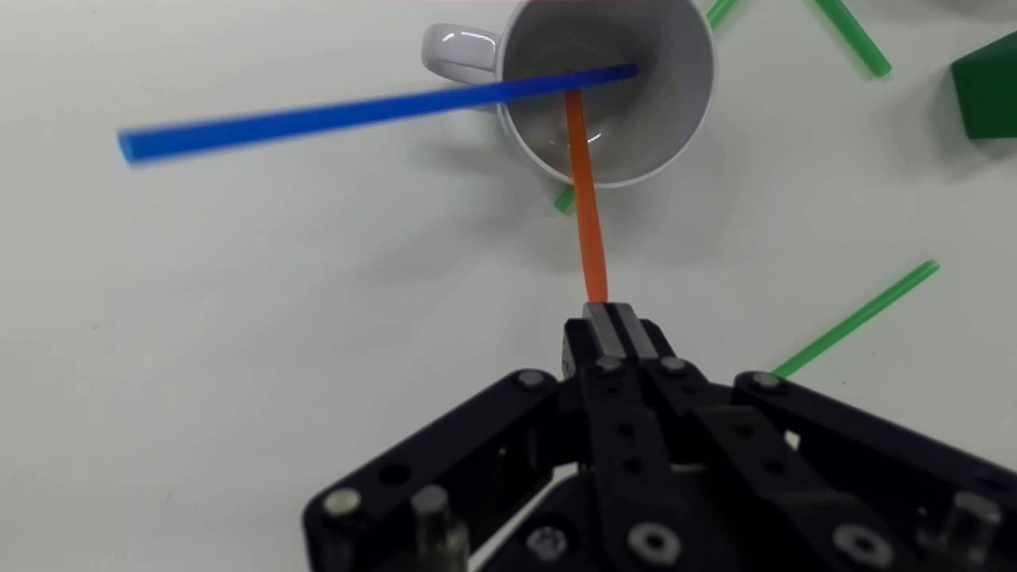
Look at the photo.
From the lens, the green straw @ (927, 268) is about 355 mm away.
